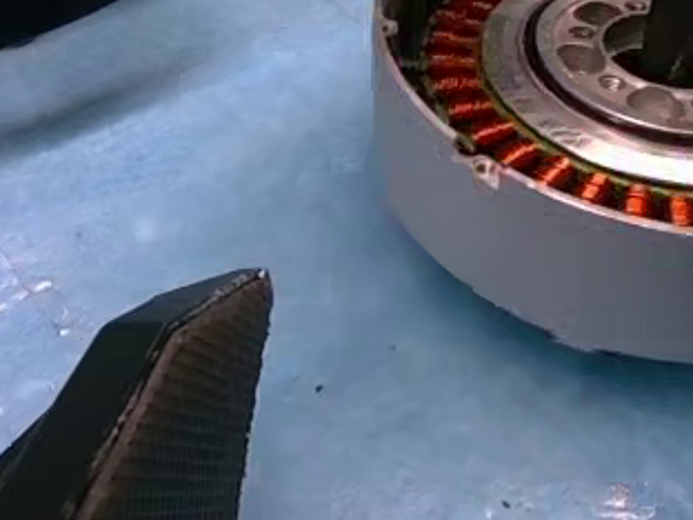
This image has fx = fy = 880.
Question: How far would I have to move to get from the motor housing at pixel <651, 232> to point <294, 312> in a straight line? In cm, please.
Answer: 6.0 cm

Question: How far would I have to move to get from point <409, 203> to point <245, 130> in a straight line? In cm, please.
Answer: 5.5 cm

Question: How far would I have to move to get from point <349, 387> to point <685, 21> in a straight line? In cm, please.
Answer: 7.1 cm

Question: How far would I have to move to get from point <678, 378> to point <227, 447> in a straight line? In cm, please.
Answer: 6.8 cm

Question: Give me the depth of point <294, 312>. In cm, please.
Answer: 13.8 cm

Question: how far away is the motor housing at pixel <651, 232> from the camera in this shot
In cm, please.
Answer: 9.6 cm

